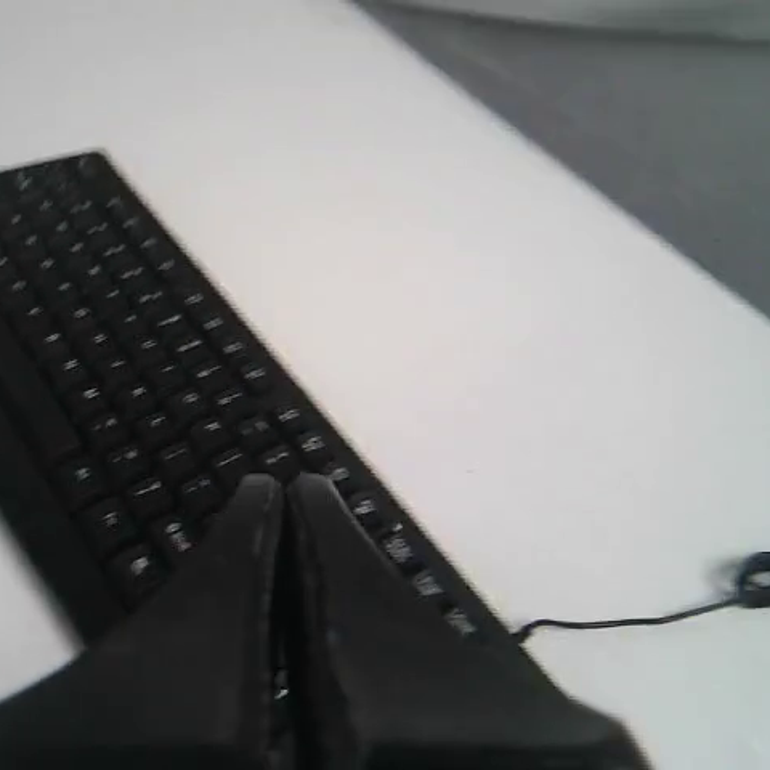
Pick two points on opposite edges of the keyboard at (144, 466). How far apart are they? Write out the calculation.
Actual size ≈ 14.9 cm
Endpoints: (32, 562), (273, 357)
Size in the image = √((273 - 32)² + (562 - 357)²) = 316 px
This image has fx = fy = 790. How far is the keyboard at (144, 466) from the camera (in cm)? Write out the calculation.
Depth = focal length · actual size / size in the image = 790 · 14.9 / 316 = 37.2 cm
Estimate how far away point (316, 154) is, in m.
0.57
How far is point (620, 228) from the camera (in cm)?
60.4
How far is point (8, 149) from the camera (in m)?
0.49
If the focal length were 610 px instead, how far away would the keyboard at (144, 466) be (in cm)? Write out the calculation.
Depth = focal length · actual size / size in the image = 610 · 14.9 / 316 = 28.8 cm
